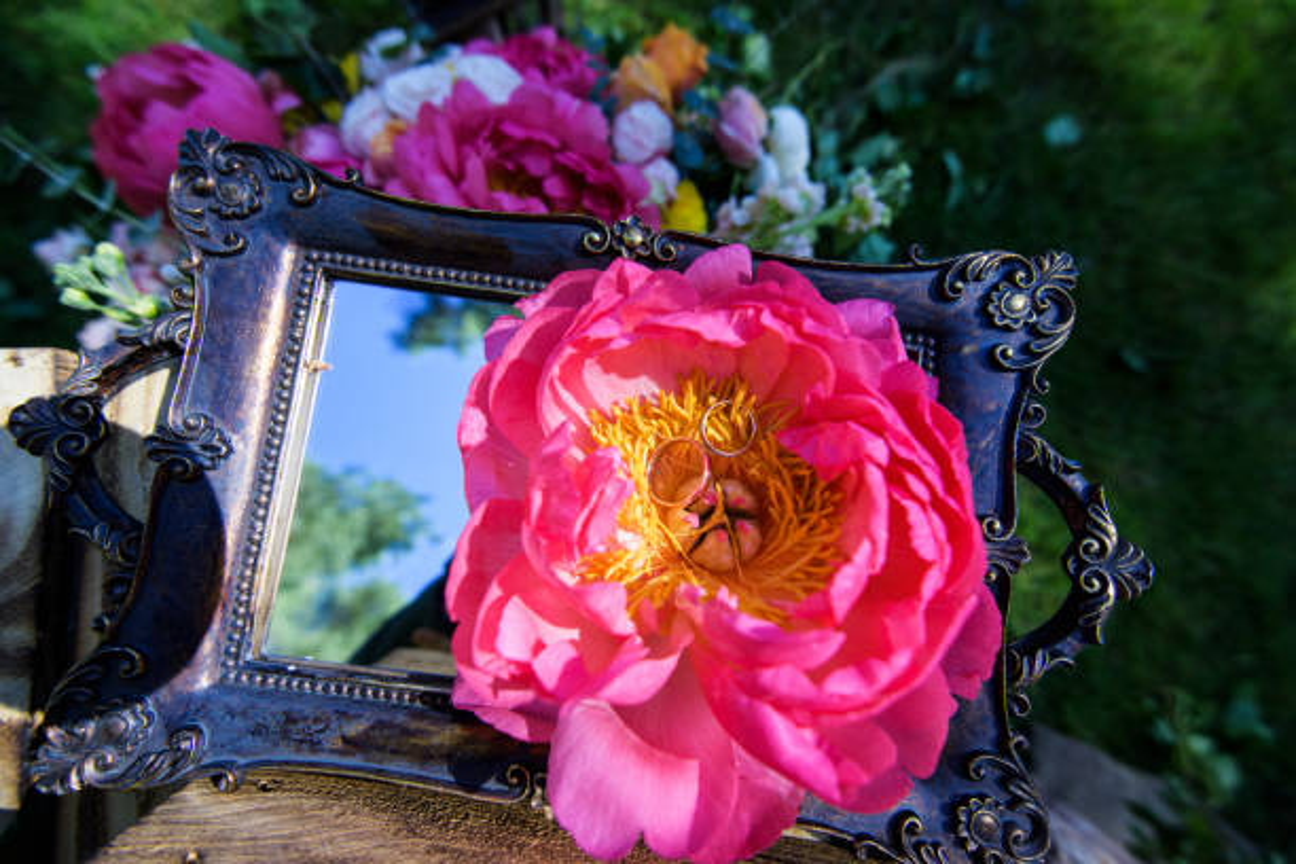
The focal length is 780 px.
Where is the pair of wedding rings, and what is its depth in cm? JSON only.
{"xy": [691, 462], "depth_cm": 23.4}
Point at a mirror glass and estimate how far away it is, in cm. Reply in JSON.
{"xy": [382, 481], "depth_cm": 26.1}
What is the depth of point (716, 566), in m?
0.223
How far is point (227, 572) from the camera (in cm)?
23.1
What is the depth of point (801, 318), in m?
0.198
